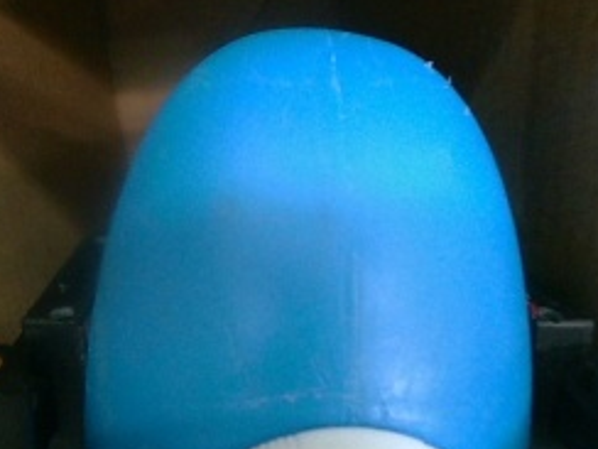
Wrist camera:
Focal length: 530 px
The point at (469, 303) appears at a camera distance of 7cm.
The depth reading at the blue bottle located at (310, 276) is 7cm.
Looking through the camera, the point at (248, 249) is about 7cm away.
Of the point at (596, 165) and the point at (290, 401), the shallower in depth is the point at (290, 401).
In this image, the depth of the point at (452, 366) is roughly 7cm.
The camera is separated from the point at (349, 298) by 7cm.
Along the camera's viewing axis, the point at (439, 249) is 7cm out.
